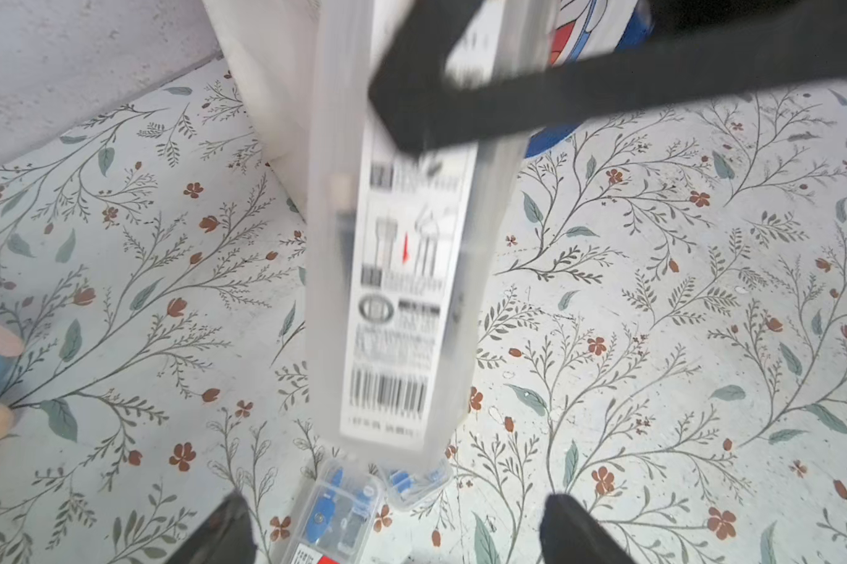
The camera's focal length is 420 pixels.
- fingertips → the bag @ x=256, y=44: 278 millimetres.
